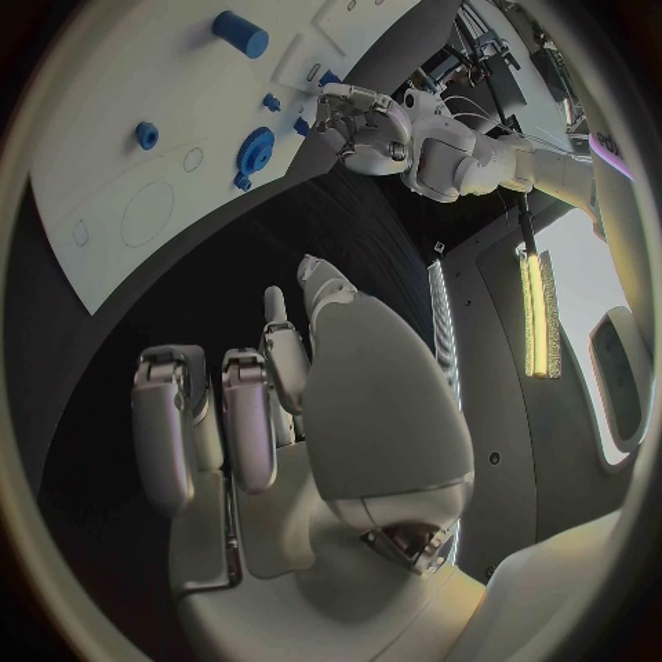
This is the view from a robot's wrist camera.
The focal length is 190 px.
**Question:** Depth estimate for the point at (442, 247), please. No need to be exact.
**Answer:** about 245cm

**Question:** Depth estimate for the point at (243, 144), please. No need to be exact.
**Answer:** about 17cm

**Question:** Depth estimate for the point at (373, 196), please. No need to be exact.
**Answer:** about 206cm

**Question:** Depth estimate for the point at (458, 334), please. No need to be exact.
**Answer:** about 158cm

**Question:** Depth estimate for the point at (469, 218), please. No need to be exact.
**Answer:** about 200cm

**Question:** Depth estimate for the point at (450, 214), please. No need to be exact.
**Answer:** about 214cm

